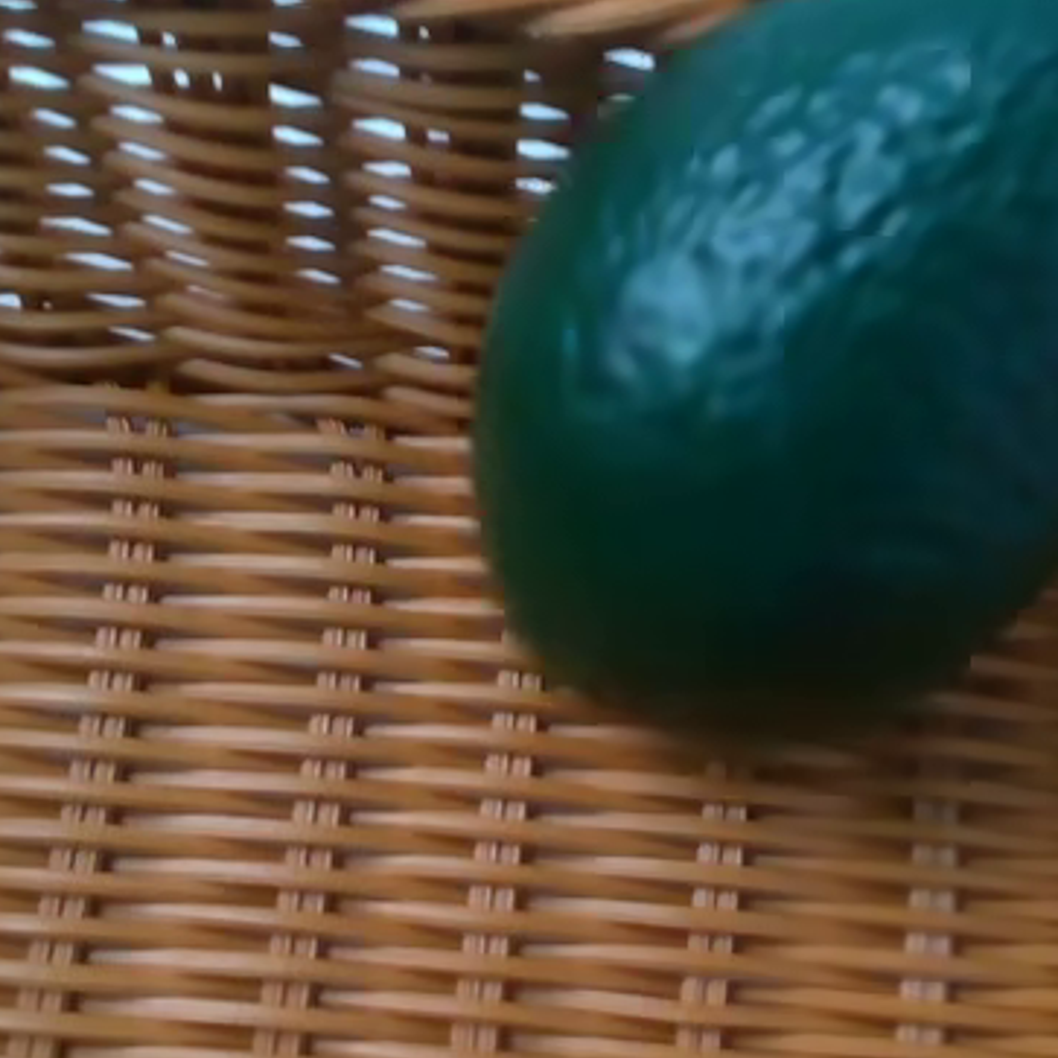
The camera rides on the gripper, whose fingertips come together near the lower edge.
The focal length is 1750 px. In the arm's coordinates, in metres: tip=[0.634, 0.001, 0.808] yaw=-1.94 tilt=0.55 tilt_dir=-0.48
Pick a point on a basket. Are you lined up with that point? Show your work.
Basket: at (103, 706)
Spot straight below the gripper: (574, 949)
Gap right in the picture ≈ -0.059 m
Gap up in the picture ≈ 0.030 m
Picture right, in the arm's axes = (cos(yaw), sin(yaw)) = (cos(-1.94), sin(-1.94)) = (-0.361, -0.933)
Picture up, in the arm's axes = (-sin(yaw), cos(yaw)) = (0.933, -0.361)
Move = gap right × picture right + gap up × picture up = -0.059 × (-0.361, -0.933) + 0.030 × (0.933, -0.361) = (0.049, 0.044) m
Goal = tip + move = (0.634, 0.001) + (0.049, 0.044) = (0.683, 0.045) m
Distance to move = √(0.049² + 0.044²) = 0.066 m
Lined up (within 0.02 m)? 0.066 ≥ 0.02, so no
